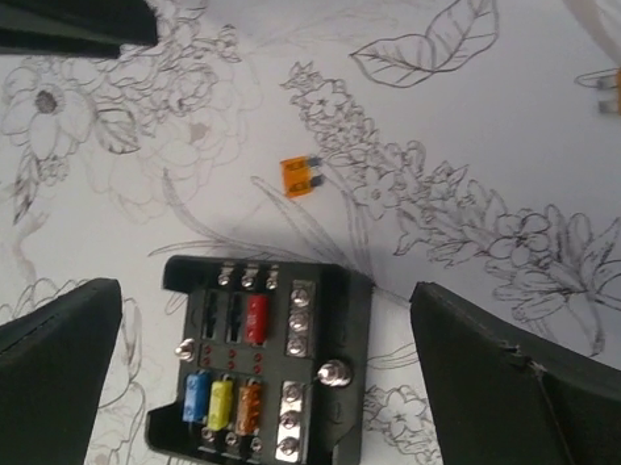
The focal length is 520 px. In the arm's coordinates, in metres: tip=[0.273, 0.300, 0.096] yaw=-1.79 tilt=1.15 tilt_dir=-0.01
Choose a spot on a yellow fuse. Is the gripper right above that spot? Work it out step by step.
Yellow fuse: pixel (223, 388)
Spot straight below the gripper: (329, 309)
Offset right in the image ≈ -0.044 m
Offset up in the image ≈ -0.030 m
Image right, in the arm's axes = (cos(yaw), sin(yaw)) = (cos(-1.79), sin(-1.79)) = (-0.217, -0.976)
Image up, in the arm's axes = (-sin(yaw), cos(yaw)) = (0.976, -0.217)
Move = offset right · image right + offset up · image up = -0.044 · (-0.217, -0.976) + (-0.030) · (0.976, -0.217) = (-0.020, 0.049) m
Goal = tip + move = (0.273, 0.300) + (-0.020, 0.049) = (0.253, 0.349) m
Length of the move = √((-0.020)² + 0.049²) = 0.053 m
Lined up (within 0.02 m)? 0.053 ≥ 0.02, so no
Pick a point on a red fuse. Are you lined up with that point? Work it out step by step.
Red fuse: pixel (258, 302)
Spot straight below the gripper: (329, 309)
Offset right in the image ≈ -0.027 m
Offset up in the image ≈ 0.003 m
Image right, in the arm's axes = (cos(yaw), sin(yaw)) = (cos(-1.79), sin(-1.79)) = (-0.217, -0.976)
Image up, in the arm's axes = (-sin(yaw), cos(yaw)) = (0.976, -0.217)
Move = offset right · image right + offset up · image up = -0.027 · (-0.217, -0.976) + 0.003 · (0.976, -0.217) = (0.009, 0.026) m
Goal = tip + move = (0.273, 0.300) + (0.009, 0.026) = (0.282, 0.326) m
Length of the move = √(0.009² + 0.026²) = 0.028 m
Lined up (within 0.02 m)? 0.028 ≥ 0.02, so no
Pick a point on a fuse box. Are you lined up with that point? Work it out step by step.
Fuse box: pixel (273, 348)
Spot straight below the gripper: (329, 309)
Offset right in the image ≈ -0.024 m
Offset up in the image ≈ -0.015 m
Image right, in the arm's axes = (cos(yaw), sin(yaw)) = (cos(-1.79), sin(-1.79)) = (-0.217, -0.976)
Image up, in the arm's axes = (-sin(yaw), cos(yaw)) = (0.976, -0.217)
Move = offset right · image right + offset up · image up = -0.024 · (-0.217, -0.976) + (-0.015) · (0.976, -0.217) = (-0.009, 0.027) m
Goal = tip + move = (0.273, 0.300) + (-0.009, 0.027) = (0.264, 0.327) m
Length of the move = √((-0.009)² + 0.027²) = 0.028 m
Lined up (within 0.02 m)? 0.028 ≥ 0.02, so no
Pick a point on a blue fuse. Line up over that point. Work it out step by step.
Blue fuse: pixel (196, 388)
Spot straight below the gripper: (329, 309)
Offset right in the image ≈ -0.058 m
Offset up in the image ≈ -0.031 m
Image right, in the arm's axes = (cos(yaw), sin(yaw)) = (cos(-1.79), sin(-1.79)) = (-0.217, -0.976)
Image up, in the arm's axes = (-sin(yaw), cos(yaw)) = (0.976, -0.217)
Move = offset right · image right + offset up · image up = -0.058 · (-0.217, -0.976) + (-0.031) · (0.976, -0.217) = (-0.018, 0.063) m
Goal = tip + move = (0.273, 0.300) + (-0.018, 0.063) = (0.255, 0.363) m
Length of the move = √((-0.018)² + 0.063²) = 0.066 m
Lined up before the move (within 0.02 m)? 0.066 ≥ 0.02, so no
